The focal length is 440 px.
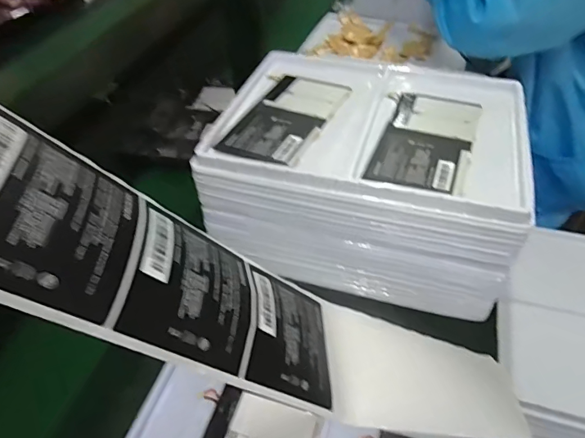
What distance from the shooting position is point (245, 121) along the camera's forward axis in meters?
0.492

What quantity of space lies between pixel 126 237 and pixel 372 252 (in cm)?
30.5

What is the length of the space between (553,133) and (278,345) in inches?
32.00

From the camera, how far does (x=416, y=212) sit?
41.0 cm

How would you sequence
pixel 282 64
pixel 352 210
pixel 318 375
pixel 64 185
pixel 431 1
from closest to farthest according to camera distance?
pixel 64 185
pixel 318 375
pixel 352 210
pixel 282 64
pixel 431 1

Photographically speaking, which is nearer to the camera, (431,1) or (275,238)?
(275,238)

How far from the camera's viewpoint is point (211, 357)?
0.229m

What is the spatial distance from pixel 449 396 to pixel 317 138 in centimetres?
27.7

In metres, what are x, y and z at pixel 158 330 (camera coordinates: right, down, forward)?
(-0.064, 0.054, 0.211)

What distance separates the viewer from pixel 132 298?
0.670 ft

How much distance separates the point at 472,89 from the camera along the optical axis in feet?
1.726

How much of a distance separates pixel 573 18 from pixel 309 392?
76.1cm

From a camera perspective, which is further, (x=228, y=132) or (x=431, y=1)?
(x=431, y=1)

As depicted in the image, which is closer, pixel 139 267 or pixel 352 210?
pixel 139 267

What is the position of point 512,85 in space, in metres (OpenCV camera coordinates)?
(0.261, -0.159, 0.521)

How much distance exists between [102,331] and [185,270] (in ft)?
0.177

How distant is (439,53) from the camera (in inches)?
35.95

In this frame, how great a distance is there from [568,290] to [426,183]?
438mm

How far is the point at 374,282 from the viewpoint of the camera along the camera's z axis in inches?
19.72

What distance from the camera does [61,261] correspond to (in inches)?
7.20

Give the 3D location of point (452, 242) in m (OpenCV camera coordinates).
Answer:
(0.154, 0.023, 0.423)

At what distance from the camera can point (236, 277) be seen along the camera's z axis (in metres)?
0.265

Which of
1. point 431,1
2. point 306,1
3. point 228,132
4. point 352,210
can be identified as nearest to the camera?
point 352,210
